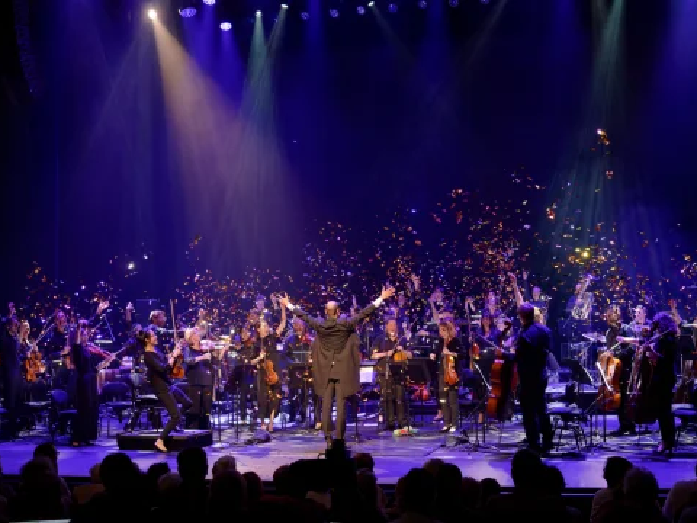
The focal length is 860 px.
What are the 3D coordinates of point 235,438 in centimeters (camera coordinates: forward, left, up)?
(1345, 176, -276)

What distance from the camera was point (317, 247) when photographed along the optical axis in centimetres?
2044

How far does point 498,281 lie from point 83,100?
10.3m

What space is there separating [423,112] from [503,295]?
5.49 meters

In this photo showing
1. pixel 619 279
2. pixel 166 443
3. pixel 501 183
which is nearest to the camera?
pixel 166 443

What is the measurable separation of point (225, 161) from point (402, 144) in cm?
452

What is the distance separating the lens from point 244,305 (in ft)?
62.3

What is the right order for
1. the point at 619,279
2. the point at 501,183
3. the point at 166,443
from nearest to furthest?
the point at 166,443 → the point at 619,279 → the point at 501,183

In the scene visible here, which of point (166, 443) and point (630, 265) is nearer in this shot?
point (166, 443)

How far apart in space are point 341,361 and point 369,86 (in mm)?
10601

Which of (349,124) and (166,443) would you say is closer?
(166,443)

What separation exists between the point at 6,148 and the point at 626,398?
525 inches

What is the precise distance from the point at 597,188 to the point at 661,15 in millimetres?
3887

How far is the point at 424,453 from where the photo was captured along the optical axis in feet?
36.7

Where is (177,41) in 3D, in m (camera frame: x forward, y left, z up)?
(20.51, 4.06, 5.24)

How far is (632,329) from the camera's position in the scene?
12820mm

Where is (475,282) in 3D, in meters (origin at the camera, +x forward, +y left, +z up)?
(17.66, -2.63, -0.44)

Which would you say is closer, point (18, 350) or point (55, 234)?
point (18, 350)

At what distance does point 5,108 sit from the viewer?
18024mm

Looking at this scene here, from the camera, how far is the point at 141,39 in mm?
20157

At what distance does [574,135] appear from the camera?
19.0 meters

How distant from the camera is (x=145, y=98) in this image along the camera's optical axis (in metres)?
20.6

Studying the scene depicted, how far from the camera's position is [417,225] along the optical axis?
19.8 m
